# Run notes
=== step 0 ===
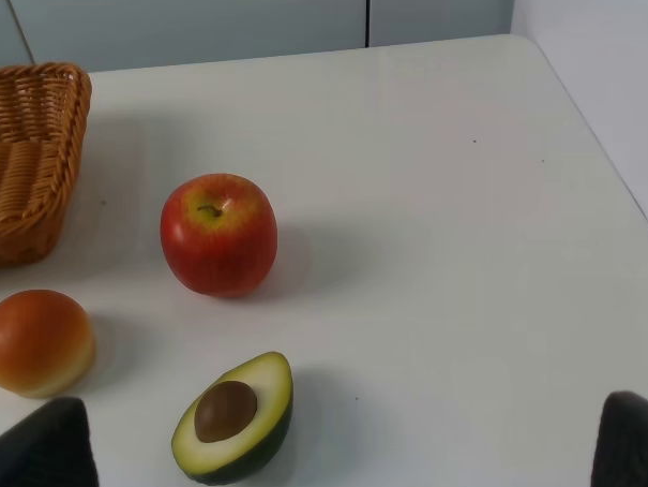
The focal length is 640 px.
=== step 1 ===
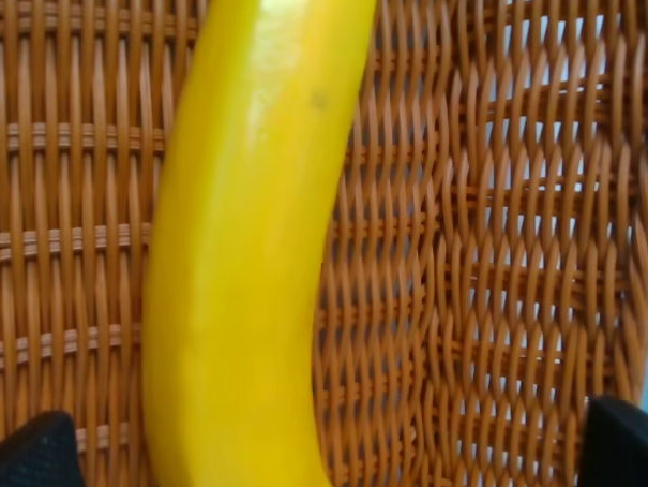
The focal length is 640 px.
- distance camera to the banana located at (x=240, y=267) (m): 0.131
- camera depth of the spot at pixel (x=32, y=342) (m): 0.159
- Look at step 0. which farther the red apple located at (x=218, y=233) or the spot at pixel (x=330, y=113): spot at pixel (x=330, y=113)
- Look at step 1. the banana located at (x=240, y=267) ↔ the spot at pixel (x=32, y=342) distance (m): 0.064
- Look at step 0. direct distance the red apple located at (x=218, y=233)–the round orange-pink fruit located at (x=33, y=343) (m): 0.127
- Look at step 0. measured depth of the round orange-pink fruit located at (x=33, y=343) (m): 0.386
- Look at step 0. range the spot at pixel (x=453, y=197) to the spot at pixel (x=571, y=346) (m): 0.153
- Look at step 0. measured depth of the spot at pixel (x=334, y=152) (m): 0.565
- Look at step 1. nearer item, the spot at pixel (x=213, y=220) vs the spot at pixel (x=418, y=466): spot at pixel (x=213, y=220)
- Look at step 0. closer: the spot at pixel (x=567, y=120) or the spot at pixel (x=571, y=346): spot at pixel (x=571, y=346)
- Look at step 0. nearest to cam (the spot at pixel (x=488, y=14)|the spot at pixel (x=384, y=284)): spot at pixel (x=384, y=284)
